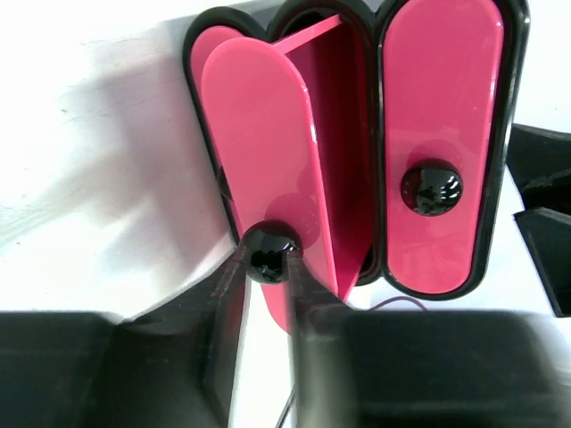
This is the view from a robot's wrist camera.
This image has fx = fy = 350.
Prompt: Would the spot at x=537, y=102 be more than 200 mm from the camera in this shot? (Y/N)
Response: Y

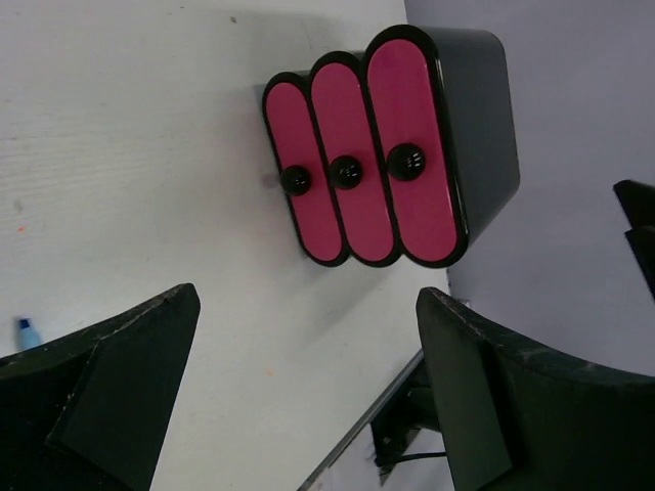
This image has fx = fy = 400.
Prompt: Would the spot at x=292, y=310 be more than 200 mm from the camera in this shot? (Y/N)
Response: Y

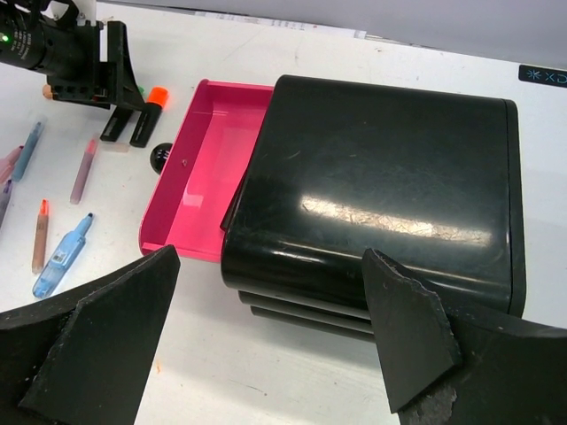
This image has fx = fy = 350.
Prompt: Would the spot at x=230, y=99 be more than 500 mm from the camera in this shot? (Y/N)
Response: N

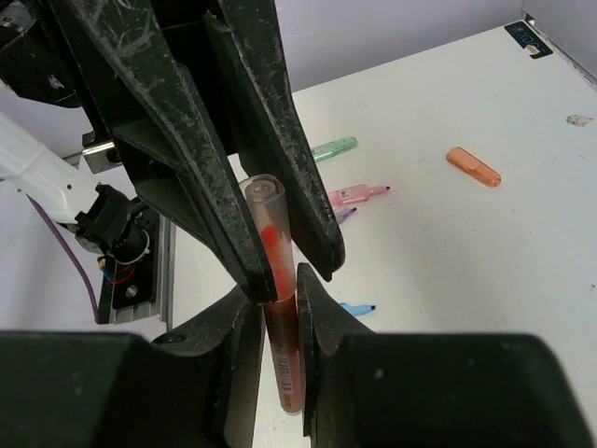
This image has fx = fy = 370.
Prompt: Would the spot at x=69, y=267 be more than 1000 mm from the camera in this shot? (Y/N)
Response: N

